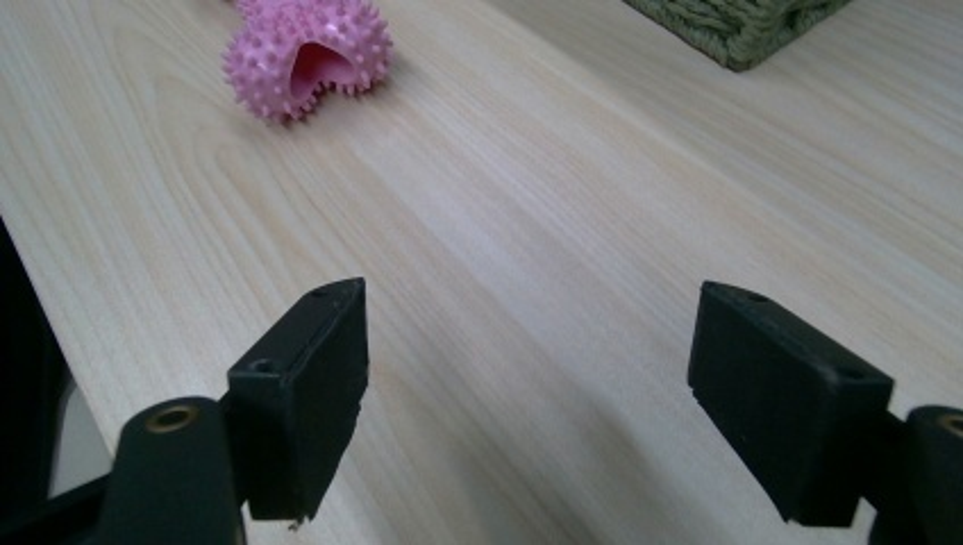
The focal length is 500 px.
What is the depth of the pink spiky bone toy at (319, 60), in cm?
16.5
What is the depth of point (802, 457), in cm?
6.8
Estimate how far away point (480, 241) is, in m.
0.157
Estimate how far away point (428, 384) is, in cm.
13.6
